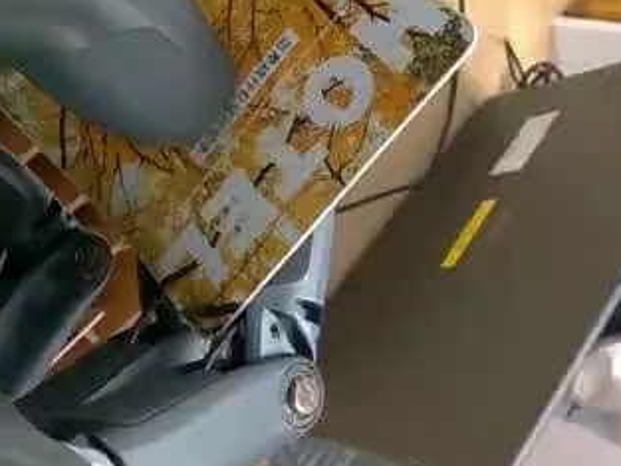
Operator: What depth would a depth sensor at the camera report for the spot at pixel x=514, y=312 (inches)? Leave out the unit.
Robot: 19.4
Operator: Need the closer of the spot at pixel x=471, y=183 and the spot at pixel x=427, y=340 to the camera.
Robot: spot at pixel x=427, y=340
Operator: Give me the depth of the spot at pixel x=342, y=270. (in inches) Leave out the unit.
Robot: 25.4
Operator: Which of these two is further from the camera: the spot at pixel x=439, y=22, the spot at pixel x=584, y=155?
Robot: spot at pixel x=584, y=155
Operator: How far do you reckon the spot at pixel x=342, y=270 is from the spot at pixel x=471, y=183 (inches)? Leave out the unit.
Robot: 4.4
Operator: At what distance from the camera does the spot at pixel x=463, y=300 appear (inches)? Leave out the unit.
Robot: 21.1
